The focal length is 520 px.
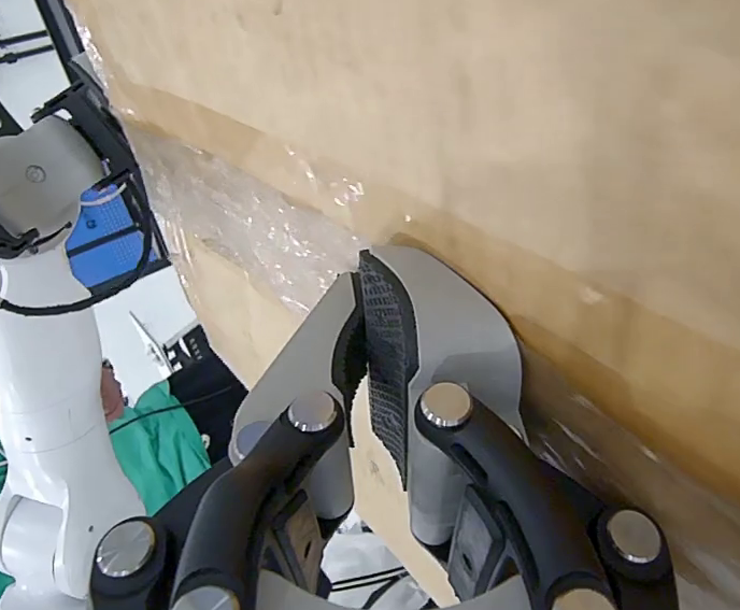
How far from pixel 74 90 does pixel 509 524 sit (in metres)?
0.290

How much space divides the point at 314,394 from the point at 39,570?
0.521 metres

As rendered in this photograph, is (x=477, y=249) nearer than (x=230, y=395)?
Yes

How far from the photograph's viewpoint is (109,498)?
489 mm

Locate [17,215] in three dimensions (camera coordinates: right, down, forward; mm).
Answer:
(-168, -42, 257)

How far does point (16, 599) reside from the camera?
1.612ft

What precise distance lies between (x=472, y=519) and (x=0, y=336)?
407mm

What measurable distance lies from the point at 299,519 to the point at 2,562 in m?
0.551

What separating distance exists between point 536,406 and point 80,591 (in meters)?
0.525

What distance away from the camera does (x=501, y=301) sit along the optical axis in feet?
0.317

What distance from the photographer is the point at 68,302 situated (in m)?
0.379

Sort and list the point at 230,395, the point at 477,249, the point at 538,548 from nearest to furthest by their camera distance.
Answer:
the point at 538,548 < the point at 477,249 < the point at 230,395

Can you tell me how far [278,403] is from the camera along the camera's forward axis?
0.095 meters

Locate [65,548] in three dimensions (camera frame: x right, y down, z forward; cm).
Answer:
(-25.8, 20.4, 46.6)

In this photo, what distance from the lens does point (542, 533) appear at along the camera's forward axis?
0.067 metres

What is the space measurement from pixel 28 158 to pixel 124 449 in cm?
66.9

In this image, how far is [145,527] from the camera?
0.079 meters

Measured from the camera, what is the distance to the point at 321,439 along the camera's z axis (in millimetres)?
84

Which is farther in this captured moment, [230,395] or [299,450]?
[230,395]

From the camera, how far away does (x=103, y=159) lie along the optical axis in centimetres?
27.7

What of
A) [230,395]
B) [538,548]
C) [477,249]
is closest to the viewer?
[538,548]

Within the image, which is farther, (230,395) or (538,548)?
(230,395)

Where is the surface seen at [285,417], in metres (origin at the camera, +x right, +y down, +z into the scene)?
(-0.015, 0.019, 0.089)
